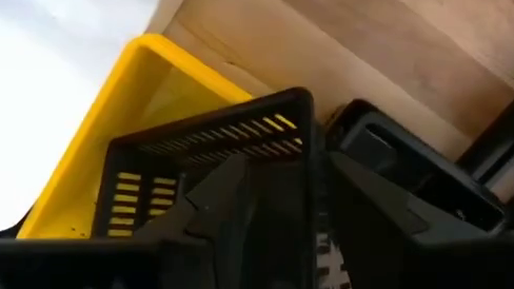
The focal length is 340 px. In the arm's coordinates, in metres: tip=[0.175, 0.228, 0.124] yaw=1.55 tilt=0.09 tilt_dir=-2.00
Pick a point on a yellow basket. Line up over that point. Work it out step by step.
Yellow basket: at (142, 85)
Where the gripper would land: (290, 73)
Error right in the image: about -0.091 m
Error up in the image: about -0.002 m
Image right, in the arm's axes = (cos(yaw), sin(yaw)) = (cos(1.55), sin(1.55)) = (0.021, 1.000)
Image up, in the arm's axes = (-sin(yaw), cos(yaw)) = (-1.000, 0.021)
Move = error right * image right + error up * image up = -0.091 * (0.021, 1.000) + (-0.002) * (-1.000, 0.021) = (0.000, -0.091) m
Target = tip + move = (0.175, 0.228) + (0.000, -0.091) = (0.175, 0.137) m
Length of the move = sqrt(0.000^2 + (-0.091)^2) = 0.091 m
Lined up already (within 0.02 m)? 0.091 >= 0.02, so no
